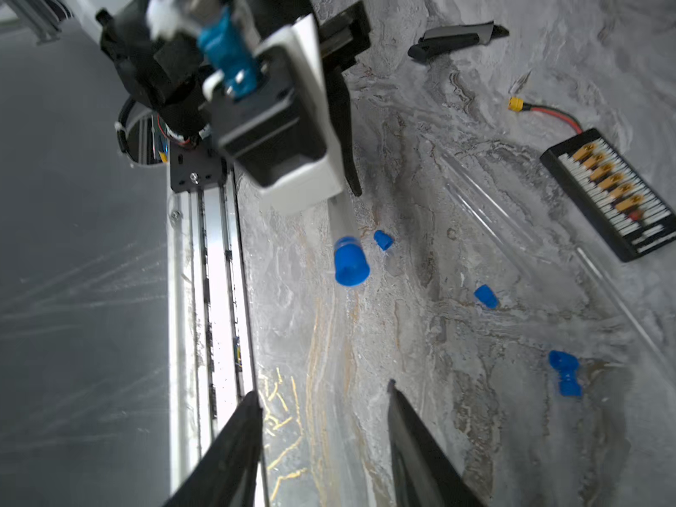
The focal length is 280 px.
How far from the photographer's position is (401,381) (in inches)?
11.50

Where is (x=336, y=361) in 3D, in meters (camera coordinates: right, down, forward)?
(-0.002, 0.105, 0.300)

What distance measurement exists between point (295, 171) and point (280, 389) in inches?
9.87

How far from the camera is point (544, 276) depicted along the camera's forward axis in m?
0.320

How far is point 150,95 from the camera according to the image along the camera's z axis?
0.296 meters

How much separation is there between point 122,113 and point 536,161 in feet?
1.852

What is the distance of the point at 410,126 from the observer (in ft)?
1.266

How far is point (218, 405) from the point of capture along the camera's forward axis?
0.290m

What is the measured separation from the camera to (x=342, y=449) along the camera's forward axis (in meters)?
0.276

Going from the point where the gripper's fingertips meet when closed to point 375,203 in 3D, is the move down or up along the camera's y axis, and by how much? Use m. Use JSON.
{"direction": "up", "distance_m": 0.107}

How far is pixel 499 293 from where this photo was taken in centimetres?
31.5

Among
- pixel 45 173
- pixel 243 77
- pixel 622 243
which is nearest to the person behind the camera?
pixel 243 77

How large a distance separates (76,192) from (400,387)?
0.469m

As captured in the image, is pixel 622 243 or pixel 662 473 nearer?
pixel 662 473

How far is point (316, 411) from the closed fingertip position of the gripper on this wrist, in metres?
0.215

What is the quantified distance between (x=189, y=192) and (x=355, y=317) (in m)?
0.261

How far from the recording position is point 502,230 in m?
0.337

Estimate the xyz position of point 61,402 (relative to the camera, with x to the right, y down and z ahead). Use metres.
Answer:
(-0.294, 0.147, 0.292)

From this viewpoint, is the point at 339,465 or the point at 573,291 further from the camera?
the point at 573,291

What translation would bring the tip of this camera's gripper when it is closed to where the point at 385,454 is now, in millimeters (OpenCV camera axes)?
(48, 128, 178)

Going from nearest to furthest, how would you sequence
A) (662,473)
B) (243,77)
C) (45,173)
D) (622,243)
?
(243,77) → (662,473) → (622,243) → (45,173)

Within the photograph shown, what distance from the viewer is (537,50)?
1.374 ft

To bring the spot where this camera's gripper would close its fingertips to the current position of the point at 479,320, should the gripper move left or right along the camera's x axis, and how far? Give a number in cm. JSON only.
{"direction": "right", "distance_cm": 15.2}

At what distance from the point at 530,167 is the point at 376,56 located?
0.263 metres

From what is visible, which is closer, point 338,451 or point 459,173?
point 338,451

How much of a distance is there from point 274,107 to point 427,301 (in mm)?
273

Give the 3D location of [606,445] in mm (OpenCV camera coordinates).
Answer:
(244, 163, 271)
